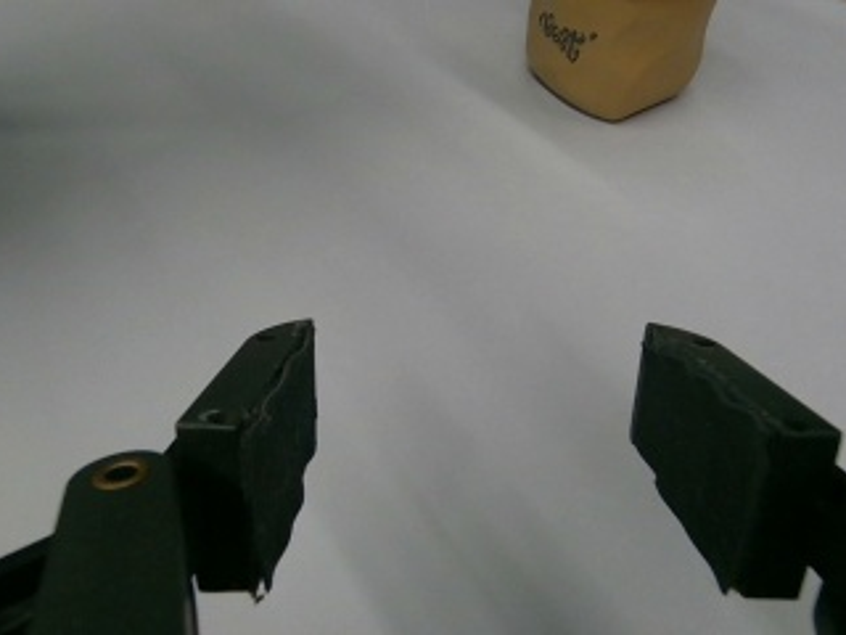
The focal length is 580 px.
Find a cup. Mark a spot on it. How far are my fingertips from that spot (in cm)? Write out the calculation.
Where the fingertips would meet: pixel (464, 350), depth: about 11.2 cm
Cup: pixel (617, 46), depth: about 24.4 cm
Forward = object depth - fingertip depth = 24.4 - 11.2 = 13.2 cm
Right of the fingertips: about 7.6 cm
Down from the fingertips: about -12.2 cm
Total distance = sqrt(forward^2 + right^2 + down^2) = sqrt(13.2^2 + 7.6^2 + (-12.2)^2) = 19.5 cm
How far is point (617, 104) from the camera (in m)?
0.263
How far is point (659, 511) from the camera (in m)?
0.165
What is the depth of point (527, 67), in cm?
30.5
